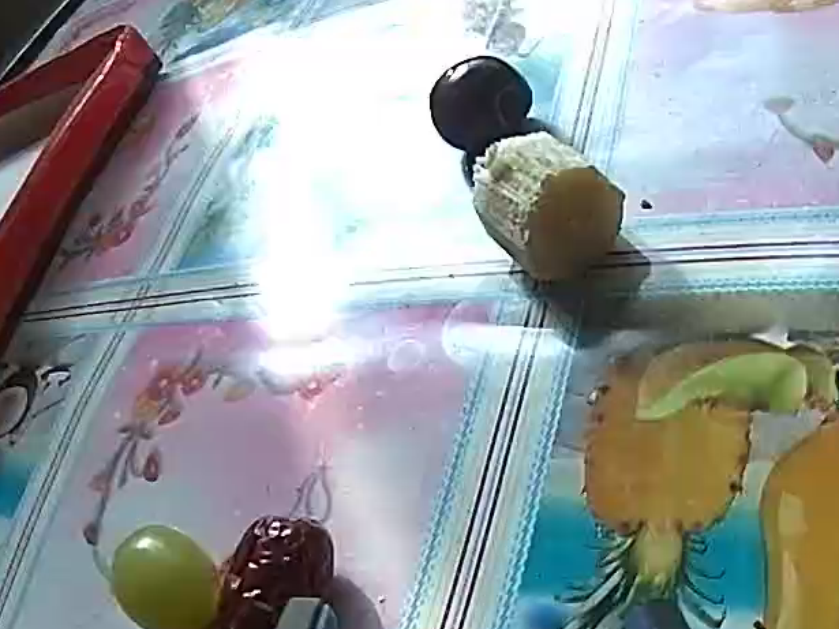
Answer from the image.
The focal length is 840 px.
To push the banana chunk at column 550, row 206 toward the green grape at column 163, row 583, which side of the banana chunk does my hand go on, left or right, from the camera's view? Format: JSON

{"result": "right"}

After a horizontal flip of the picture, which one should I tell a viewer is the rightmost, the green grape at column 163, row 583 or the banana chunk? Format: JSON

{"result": "the green grape"}

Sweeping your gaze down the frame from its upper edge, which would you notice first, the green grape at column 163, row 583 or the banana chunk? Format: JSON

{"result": "the banana chunk"}

